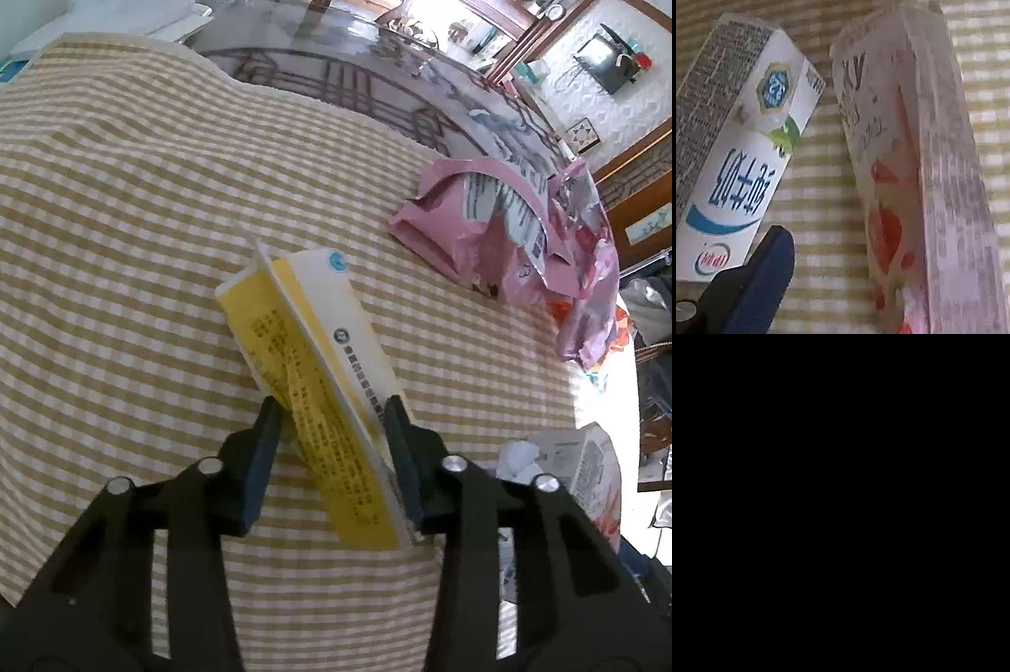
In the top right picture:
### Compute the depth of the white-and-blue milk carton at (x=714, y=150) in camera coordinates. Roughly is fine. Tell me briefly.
The white-and-blue milk carton at (x=714, y=150) sits about 14 centimetres away.

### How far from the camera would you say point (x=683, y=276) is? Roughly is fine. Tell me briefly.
The depth is 15 centimetres.

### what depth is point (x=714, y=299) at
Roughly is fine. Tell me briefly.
It's about 8 centimetres away.

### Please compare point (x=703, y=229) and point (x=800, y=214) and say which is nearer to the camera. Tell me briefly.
I'd say point (x=703, y=229).

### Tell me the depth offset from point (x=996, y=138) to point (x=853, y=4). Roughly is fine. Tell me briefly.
It's 4 centimetres farther away.

